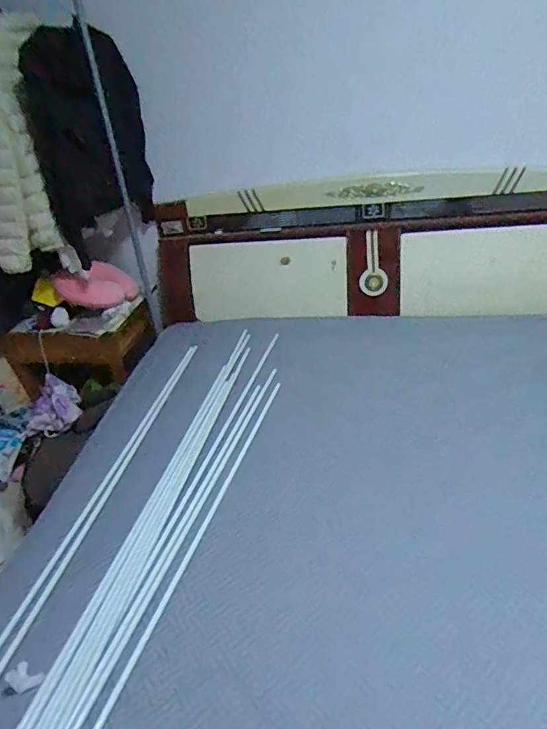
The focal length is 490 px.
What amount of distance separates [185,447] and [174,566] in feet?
1.376

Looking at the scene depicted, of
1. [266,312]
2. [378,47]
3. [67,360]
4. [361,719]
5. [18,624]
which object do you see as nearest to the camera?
[361,719]

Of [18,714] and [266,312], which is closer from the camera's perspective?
[18,714]

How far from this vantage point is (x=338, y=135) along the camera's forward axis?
71.96 inches

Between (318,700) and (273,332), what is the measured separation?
1365 mm

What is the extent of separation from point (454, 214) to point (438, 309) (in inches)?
15.00

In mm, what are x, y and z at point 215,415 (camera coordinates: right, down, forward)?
(-191, 167, 1602)

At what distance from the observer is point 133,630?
39.64 inches

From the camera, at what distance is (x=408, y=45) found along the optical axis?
1.629 meters

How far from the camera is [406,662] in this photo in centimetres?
92.1

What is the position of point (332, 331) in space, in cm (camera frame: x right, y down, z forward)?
(24.2, -13.7, 201.1)

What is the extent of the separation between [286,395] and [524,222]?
1192 millimetres

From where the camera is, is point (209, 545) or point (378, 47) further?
point (378, 47)

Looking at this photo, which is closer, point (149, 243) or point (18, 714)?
point (18, 714)

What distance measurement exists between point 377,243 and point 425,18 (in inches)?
29.79

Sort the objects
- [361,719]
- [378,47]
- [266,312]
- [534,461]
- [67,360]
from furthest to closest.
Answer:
[266,312] → [67,360] → [378,47] → [534,461] → [361,719]

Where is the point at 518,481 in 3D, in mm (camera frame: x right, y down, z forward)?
(663, 318, 1330)

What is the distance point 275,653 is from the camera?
37.51 inches

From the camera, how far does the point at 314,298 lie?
2.082 m

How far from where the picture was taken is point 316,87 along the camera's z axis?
1.768 metres

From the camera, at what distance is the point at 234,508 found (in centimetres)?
127.3

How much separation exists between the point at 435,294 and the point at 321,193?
627 mm

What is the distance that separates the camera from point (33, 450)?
199.4 centimetres
